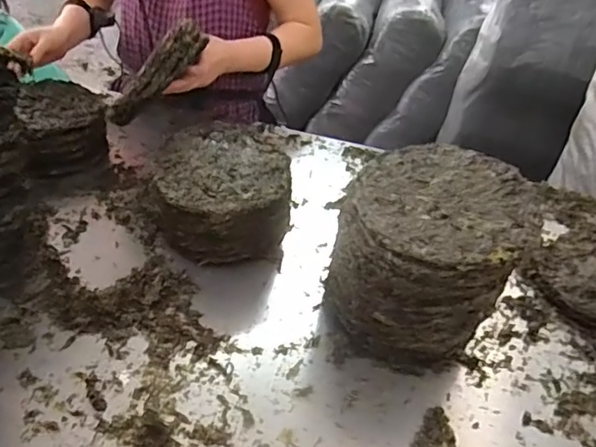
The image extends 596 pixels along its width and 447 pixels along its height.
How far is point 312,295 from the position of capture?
0.764 meters

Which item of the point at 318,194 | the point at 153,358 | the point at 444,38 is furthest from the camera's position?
the point at 444,38

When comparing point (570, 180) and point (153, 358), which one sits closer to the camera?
point (153, 358)

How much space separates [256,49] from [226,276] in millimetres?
487

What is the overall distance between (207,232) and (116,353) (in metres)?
0.202

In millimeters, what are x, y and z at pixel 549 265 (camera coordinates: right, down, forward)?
(370, 67, 857)

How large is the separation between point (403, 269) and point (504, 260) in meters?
0.101

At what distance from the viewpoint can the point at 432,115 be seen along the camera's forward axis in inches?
76.00

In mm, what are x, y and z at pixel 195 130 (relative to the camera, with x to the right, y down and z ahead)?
(-163, -142, 851)

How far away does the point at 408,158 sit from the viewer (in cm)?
69.8

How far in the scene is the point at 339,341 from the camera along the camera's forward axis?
697 millimetres

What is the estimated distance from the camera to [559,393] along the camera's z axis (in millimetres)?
691

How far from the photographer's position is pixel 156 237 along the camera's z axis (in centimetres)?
81.4

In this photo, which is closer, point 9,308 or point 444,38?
point 9,308

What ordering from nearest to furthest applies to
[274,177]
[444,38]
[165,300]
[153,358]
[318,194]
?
[153,358] → [165,300] → [274,177] → [318,194] → [444,38]

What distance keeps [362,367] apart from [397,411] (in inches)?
2.87

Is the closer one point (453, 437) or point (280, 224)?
point (453, 437)

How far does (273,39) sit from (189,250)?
1.660 ft

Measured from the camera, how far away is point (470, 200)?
65.2cm

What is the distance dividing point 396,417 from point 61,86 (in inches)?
32.38

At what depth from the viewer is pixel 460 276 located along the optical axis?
0.582 metres

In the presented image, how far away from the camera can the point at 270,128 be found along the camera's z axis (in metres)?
1.145

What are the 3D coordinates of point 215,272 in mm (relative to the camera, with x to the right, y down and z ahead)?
(-122, 73, 780)
